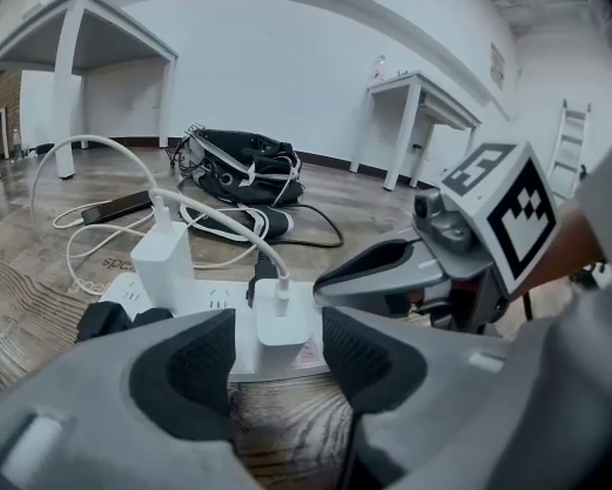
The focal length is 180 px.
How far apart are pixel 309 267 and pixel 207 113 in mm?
1445

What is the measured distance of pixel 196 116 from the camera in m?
0.982

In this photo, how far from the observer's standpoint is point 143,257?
0.086 metres

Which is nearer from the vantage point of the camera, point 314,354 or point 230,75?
point 314,354

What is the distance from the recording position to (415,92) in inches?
29.72

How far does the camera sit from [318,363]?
0.123 metres

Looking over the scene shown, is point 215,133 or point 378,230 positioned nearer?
point 378,230

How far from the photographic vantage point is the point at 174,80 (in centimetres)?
76.7

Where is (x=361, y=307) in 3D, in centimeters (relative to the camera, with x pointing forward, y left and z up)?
(13.7, -4.4, -4.9)

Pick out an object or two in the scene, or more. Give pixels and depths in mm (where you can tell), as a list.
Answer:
- small white charger (284, 313): 90 mm
- power strip (209, 300)

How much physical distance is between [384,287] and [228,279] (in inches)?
6.90

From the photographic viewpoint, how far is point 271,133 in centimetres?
120.0

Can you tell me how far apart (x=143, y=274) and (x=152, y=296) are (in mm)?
22

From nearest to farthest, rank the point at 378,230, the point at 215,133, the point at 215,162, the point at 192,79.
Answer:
1. the point at 215,162
2. the point at 378,230
3. the point at 215,133
4. the point at 192,79

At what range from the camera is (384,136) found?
139.4 centimetres

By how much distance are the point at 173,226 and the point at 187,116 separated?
1.492 metres

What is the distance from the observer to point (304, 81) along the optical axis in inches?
40.17

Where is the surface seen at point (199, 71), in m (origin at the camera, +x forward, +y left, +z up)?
(0.787, 0.745, 1.263)
